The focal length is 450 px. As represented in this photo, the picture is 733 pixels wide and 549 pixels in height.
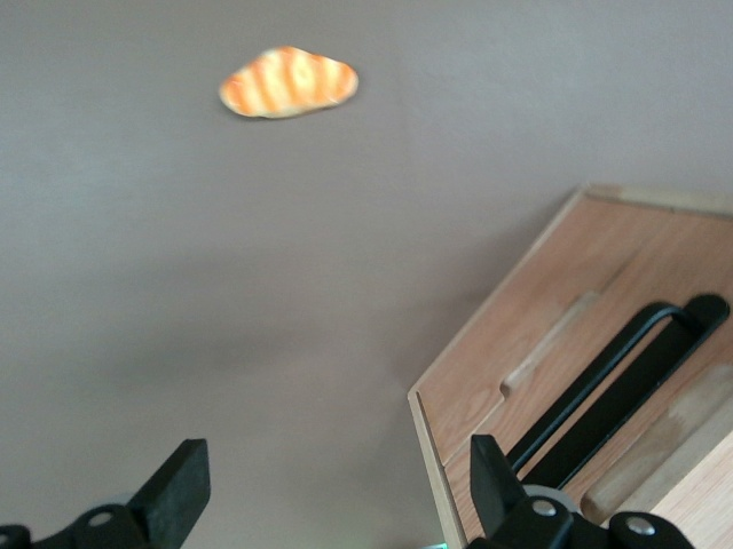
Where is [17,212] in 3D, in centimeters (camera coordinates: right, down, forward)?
(-36.5, -7.1, 45.8)

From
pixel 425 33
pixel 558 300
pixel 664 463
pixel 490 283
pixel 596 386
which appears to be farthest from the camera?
pixel 490 283

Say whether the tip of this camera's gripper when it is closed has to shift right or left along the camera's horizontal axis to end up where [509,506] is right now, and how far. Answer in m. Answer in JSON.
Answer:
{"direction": "right", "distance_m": 0.047}

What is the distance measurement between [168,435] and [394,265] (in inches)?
13.68

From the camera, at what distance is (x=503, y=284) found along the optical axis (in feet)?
1.675

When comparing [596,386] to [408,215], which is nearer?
[596,386]

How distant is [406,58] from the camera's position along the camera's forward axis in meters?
0.441

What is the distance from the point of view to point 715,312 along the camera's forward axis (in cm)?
27.3

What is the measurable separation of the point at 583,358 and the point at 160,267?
425mm

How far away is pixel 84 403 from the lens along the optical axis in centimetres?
52.5

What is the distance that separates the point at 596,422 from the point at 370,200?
299 mm

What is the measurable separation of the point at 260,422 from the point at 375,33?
0.456 metres

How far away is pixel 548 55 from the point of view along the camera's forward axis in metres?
0.449

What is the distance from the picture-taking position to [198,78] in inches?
17.07

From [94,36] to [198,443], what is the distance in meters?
0.446

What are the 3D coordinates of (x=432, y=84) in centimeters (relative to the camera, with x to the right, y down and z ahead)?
(6.4, -20.1, 45.0)

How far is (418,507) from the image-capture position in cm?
59.9

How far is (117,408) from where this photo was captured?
0.530 meters

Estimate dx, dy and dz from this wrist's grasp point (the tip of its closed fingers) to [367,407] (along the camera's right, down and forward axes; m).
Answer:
(0.009, 0.105, 0.388)

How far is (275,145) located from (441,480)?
359 mm

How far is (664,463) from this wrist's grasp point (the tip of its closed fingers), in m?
0.210

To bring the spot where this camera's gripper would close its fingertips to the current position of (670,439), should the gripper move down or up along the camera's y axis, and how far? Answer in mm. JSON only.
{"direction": "down", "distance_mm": 41}

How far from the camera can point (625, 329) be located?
0.294 metres

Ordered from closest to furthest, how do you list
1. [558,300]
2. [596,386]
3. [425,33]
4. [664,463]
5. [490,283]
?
1. [664,463]
2. [596,386]
3. [558,300]
4. [425,33]
5. [490,283]

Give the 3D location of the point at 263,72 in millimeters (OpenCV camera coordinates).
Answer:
(-99, -195, 414)

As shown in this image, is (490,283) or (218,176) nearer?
(218,176)
